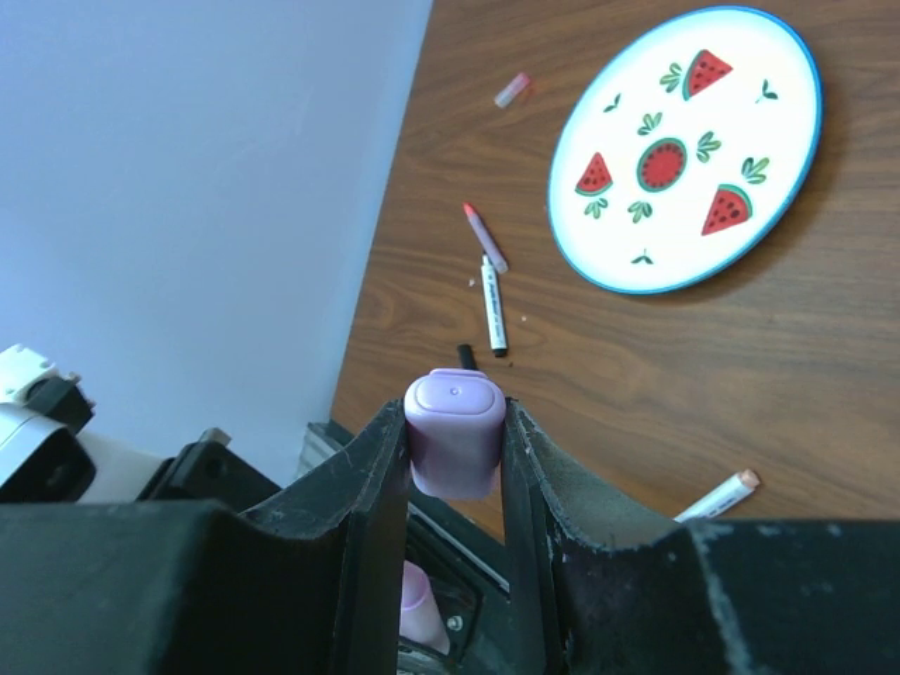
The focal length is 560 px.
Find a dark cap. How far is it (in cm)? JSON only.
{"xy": [466, 357], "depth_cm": 54.3}
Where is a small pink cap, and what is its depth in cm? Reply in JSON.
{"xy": [511, 89], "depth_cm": 54.7}
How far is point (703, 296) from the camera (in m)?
0.374
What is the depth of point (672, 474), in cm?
37.2
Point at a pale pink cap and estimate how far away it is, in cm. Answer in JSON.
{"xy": [454, 428], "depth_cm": 12.7}
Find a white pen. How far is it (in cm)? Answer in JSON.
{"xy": [719, 497], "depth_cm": 33.9}
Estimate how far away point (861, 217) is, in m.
0.310
